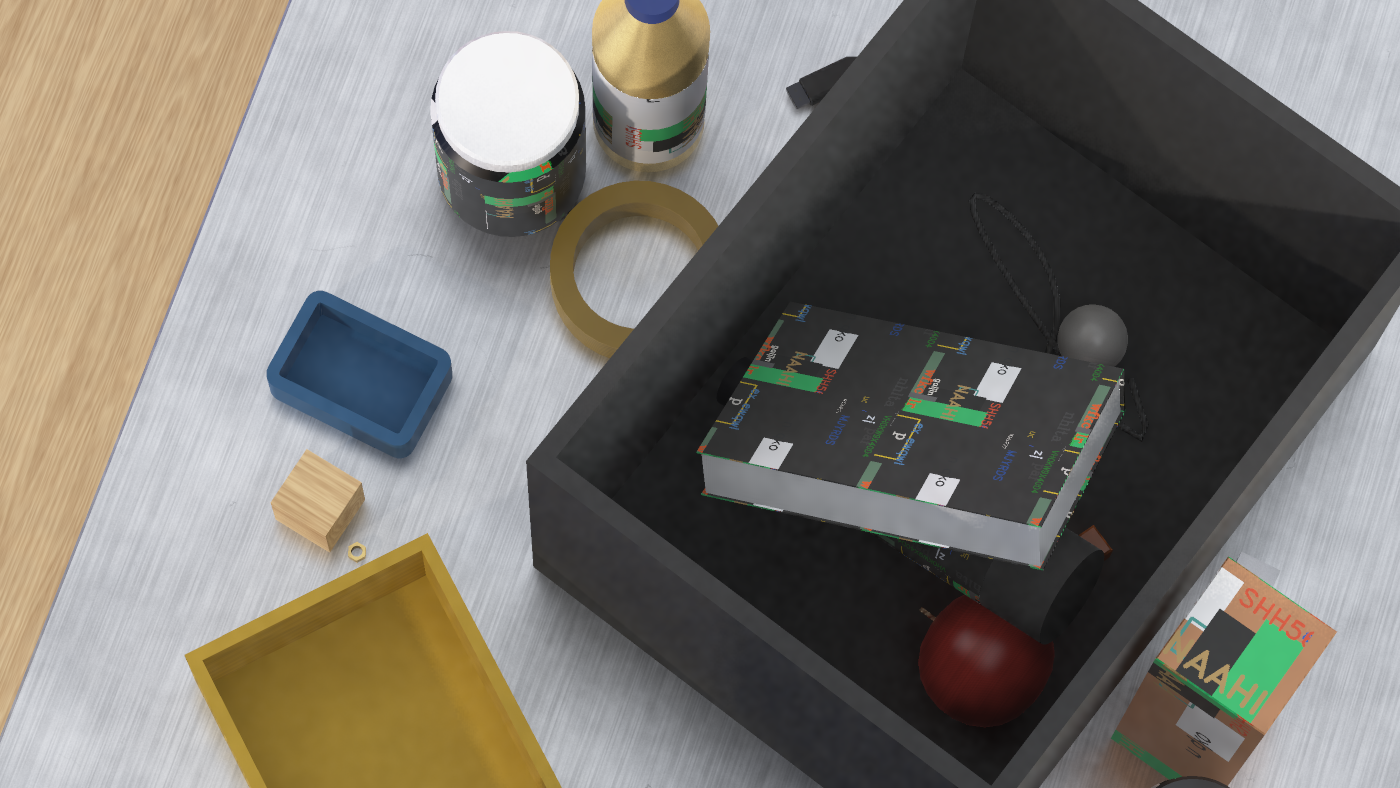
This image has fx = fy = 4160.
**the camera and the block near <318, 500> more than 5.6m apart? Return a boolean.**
False

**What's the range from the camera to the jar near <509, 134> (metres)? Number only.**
2.29

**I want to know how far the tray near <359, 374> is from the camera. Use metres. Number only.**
2.37

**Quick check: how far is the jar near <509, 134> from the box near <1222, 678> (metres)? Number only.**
0.50

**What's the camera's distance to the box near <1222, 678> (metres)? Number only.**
2.13

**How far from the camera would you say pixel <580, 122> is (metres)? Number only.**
2.31

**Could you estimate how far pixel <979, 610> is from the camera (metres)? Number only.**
2.26

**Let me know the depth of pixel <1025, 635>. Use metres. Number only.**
2.26

